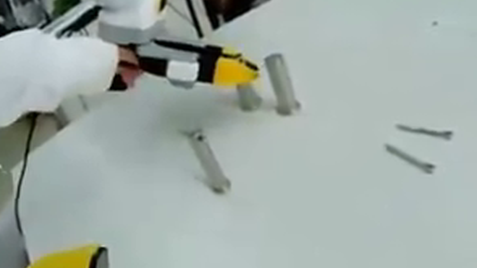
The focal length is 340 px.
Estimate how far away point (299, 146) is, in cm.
31.8
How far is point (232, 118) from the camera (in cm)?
39.7
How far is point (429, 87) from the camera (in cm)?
33.9
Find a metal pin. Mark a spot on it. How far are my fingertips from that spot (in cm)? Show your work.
Where the fingertips would meet: pixel (289, 257), depth ≈ 12.5 cm
Metal pin: pixel (287, 104), depth ≈ 36.5 cm
Ahead = object depth - fingertip depth = 36.5 - 12.5 = 24.0 cm
Right of the fingertips ≈ 0.4 cm
Down from the fingertips ≈ -5.9 cm
Total distance = sqrt(ahead^2 + right^2 + down^2) = sqrt(24.0^2 + 0.4^2 + (-5.9)^2) = 24.7 cm
